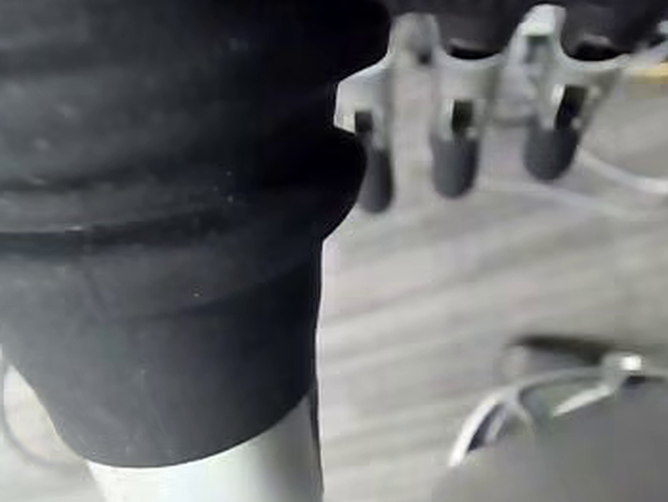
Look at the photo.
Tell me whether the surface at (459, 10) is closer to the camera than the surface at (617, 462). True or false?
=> true
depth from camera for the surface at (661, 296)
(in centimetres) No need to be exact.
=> Looks like 49 cm.
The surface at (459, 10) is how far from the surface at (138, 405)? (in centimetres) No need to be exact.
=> 6 cm
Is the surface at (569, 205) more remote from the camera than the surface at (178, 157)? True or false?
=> true
